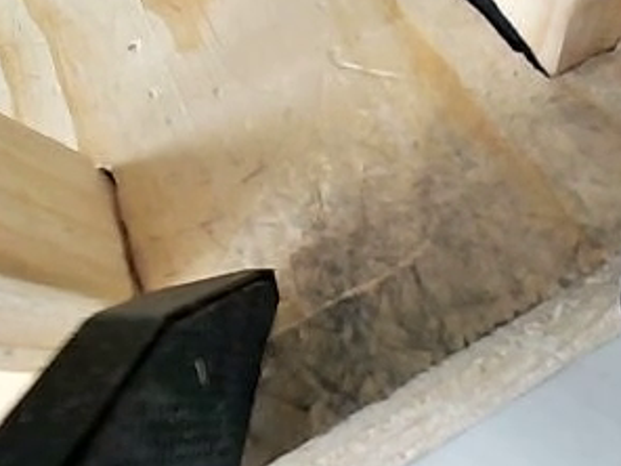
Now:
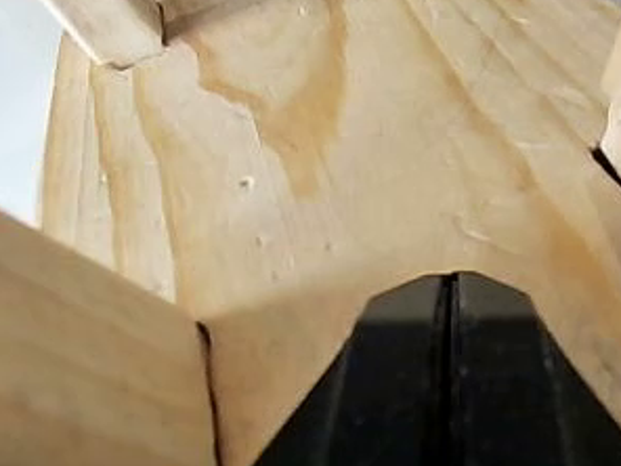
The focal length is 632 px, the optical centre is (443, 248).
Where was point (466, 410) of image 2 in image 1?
on the gripper
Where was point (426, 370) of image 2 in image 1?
on the gripper
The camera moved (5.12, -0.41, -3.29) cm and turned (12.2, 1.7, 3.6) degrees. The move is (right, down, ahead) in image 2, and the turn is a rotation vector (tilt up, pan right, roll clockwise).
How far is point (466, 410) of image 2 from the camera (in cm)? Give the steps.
In image 1: it moves with the camera, so can't triangulate
Estimated depth ≈ 6.4 cm
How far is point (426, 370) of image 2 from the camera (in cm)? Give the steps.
In image 1: it moves with the camera, so can't triangulate
Estimated depth ≈ 6.8 cm
